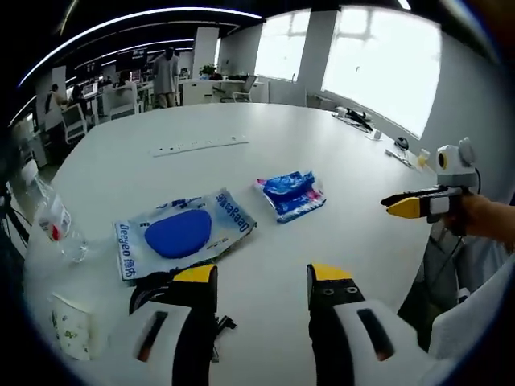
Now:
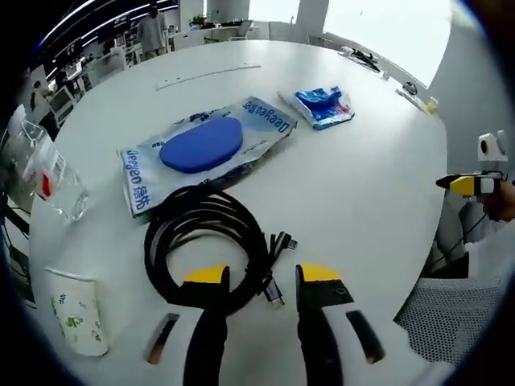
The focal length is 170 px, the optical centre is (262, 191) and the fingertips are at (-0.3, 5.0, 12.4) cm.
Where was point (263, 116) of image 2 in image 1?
[229, 213]
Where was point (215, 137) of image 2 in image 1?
[187, 230]
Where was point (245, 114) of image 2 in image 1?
[217, 207]
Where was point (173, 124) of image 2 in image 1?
[158, 207]
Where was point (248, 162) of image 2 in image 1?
[209, 259]
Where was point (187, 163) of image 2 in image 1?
[165, 250]
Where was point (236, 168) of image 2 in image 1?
[199, 261]
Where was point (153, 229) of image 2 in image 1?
[136, 293]
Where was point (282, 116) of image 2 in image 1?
[244, 216]
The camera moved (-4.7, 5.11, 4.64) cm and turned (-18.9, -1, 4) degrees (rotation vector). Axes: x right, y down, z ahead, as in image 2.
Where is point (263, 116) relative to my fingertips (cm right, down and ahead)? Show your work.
Match in image 1: (229, 213)
Lens distortion: too large to triangulate
Depth ≈ 21.1 cm
Right of the camera ≈ 0.1 cm
Down from the camera ≈ -10.0 cm
Offset = (right, down, depth) - fingertips = (0.1, -10.0, 21.1) - (-0.3, 5.0, 12.4) = (0.4, -15.0, 8.7) cm
Between the fingers? no
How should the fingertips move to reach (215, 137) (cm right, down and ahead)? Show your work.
Match in image 1: (187, 230)
Lens distortion: too large to triangulate
Depth ≈ 19.0 cm
Right of the camera ≈ -5.6 cm
Down from the camera ≈ -6.4 cm
Offset = (right, down, depth) - fingertips = (-5.6, -6.4, 19.0) - (-0.3, 5.0, 12.4) = (-5.3, -11.4, 6.6) cm
Between the fingers? no
